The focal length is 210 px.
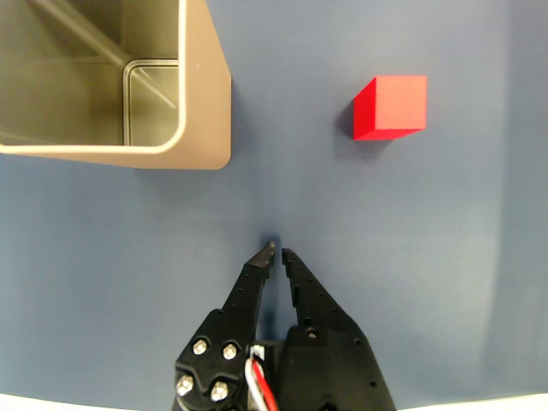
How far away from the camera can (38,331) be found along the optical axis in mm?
168

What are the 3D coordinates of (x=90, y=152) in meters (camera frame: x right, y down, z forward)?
(-0.058, -0.017, 0.069)

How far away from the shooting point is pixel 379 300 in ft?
0.527

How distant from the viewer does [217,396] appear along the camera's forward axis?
65 mm

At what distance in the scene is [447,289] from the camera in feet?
0.522

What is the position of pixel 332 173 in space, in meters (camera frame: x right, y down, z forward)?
(0.048, -0.024, 0.156)

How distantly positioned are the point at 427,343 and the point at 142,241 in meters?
0.234

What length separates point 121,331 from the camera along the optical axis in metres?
0.166

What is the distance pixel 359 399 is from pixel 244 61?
0.191 meters

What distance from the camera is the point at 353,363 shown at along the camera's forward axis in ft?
0.233

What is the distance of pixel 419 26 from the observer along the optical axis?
0.488ft

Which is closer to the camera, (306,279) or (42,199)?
(306,279)

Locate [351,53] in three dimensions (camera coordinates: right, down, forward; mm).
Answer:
(60, -109, 151)

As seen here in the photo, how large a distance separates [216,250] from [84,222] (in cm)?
10.4

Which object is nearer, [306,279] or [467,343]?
[306,279]

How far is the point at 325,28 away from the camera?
5.93 inches

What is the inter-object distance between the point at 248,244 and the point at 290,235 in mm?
33

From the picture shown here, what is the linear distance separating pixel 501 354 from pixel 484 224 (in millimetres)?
107

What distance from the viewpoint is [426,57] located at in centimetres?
15.0

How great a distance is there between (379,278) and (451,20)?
0.196 m
